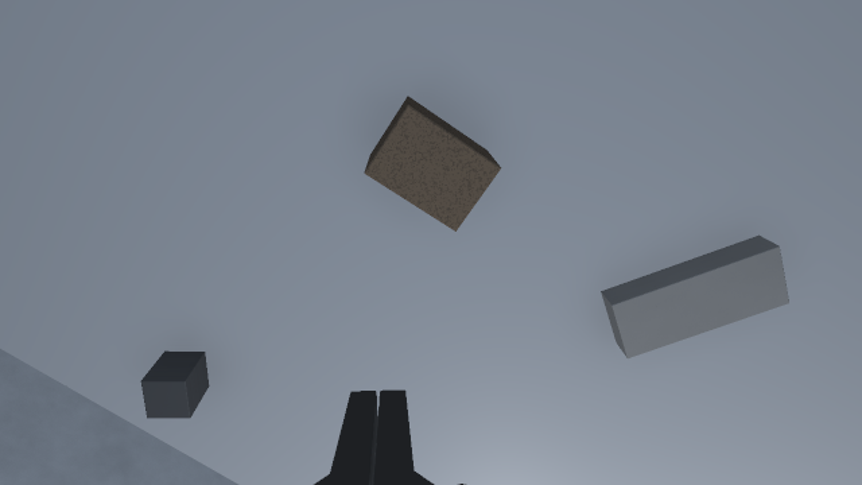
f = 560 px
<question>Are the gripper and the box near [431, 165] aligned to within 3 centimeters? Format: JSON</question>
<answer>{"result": false}</answer>
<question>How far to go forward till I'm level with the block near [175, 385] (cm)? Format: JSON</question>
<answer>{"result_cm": 18.5}</answer>
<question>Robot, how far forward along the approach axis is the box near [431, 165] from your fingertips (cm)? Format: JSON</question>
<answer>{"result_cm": 16.6}</answer>
